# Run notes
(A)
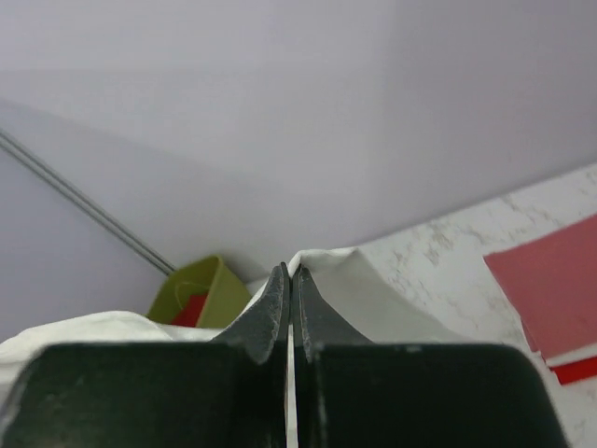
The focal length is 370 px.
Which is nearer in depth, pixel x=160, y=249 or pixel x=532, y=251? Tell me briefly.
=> Looks like pixel x=532, y=251.
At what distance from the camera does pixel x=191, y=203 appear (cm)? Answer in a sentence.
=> The depth is 95.5 cm.
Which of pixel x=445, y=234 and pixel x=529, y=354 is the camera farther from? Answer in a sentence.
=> Pixel x=445, y=234 lies farther out.
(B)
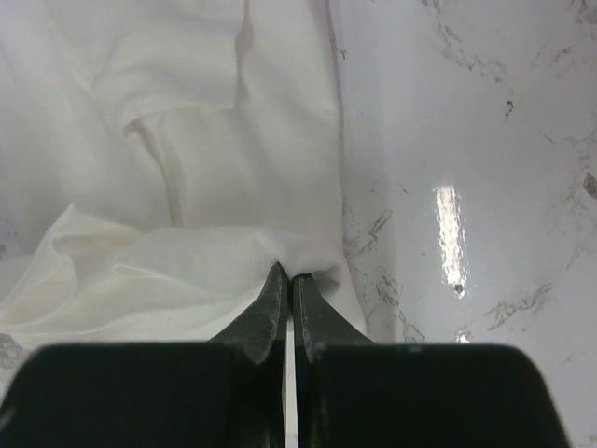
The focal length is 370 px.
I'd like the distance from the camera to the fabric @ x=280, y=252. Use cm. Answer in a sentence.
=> It's 14.4 cm away.
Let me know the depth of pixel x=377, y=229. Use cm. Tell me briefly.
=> Approximately 20.5 cm.
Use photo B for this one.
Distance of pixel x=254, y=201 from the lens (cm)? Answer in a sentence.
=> I'd estimate 21.1 cm.
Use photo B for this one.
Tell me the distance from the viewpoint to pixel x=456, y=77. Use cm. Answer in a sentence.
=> Pixel x=456, y=77 sits about 17.8 cm away.
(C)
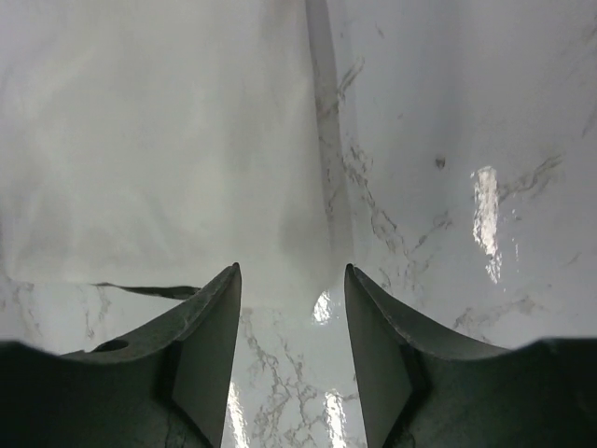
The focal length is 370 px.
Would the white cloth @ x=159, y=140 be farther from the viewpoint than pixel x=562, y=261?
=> Yes
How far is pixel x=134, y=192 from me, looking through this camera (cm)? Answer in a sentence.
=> Pixel x=134, y=192 sits about 21.4 cm away.
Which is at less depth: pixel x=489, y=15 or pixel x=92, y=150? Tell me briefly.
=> Looks like pixel x=489, y=15.
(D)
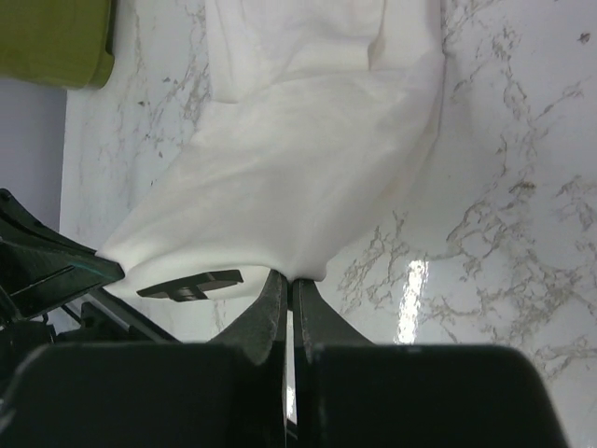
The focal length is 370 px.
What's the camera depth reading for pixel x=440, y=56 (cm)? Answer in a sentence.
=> It's roughly 23.3 cm from the lens.
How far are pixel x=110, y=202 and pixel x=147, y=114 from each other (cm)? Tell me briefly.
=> 16.1 cm or so.
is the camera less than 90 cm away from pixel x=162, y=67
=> Yes
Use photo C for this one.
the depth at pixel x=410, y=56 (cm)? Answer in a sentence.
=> It's 15.7 cm away.
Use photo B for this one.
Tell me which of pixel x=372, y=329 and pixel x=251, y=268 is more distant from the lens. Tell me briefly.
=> Farther: pixel x=372, y=329
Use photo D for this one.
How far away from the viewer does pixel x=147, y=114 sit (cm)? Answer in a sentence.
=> It's roughly 47.9 cm from the lens.
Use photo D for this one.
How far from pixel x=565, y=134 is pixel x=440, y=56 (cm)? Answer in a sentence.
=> They're about 8.8 cm apart.
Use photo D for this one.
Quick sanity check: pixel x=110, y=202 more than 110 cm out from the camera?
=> No
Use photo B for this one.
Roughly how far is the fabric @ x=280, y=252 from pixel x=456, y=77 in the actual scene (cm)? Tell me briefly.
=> approx 12.4 cm
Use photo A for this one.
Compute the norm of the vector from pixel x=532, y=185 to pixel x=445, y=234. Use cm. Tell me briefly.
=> Straight line: 20.4 cm.
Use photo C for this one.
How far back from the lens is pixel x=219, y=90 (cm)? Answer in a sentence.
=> The depth is 19.2 cm.
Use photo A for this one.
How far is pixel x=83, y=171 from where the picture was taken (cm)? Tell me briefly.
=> Estimated at 92.8 cm.
